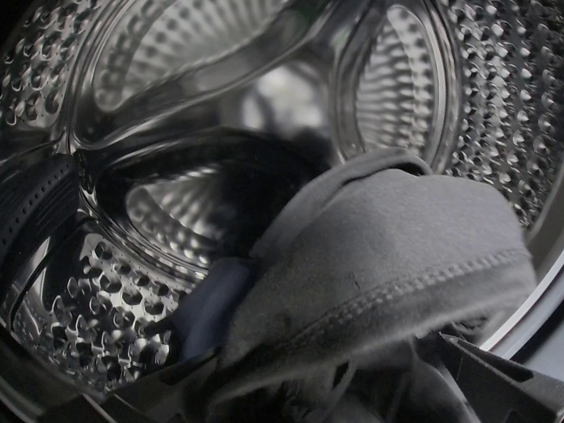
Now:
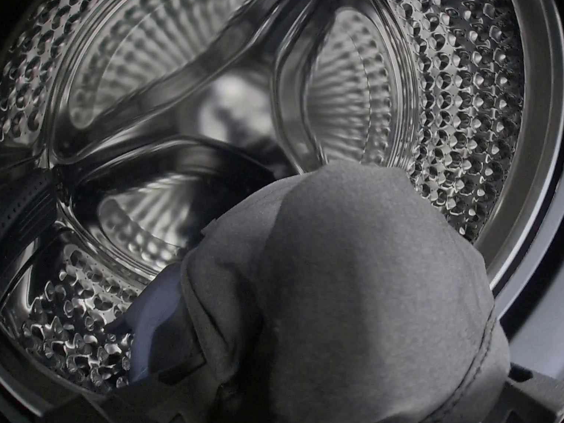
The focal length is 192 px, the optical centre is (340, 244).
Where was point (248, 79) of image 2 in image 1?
[296, 70]
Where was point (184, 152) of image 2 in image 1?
[224, 142]
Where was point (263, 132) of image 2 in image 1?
[309, 125]
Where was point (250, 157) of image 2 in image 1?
[293, 150]
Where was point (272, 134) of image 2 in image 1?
[320, 128]
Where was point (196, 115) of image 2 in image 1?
[239, 106]
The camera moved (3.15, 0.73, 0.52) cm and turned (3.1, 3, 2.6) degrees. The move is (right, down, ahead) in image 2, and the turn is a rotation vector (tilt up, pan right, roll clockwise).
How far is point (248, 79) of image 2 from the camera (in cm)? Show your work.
Match in image 1: (296, 70)
Lens distortion: too large to triangulate
Depth by eye ≈ 13.1 cm
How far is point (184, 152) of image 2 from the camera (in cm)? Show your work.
Match in image 1: (224, 142)
Lens distortion: too large to triangulate
Depth by eye ≈ 14.6 cm
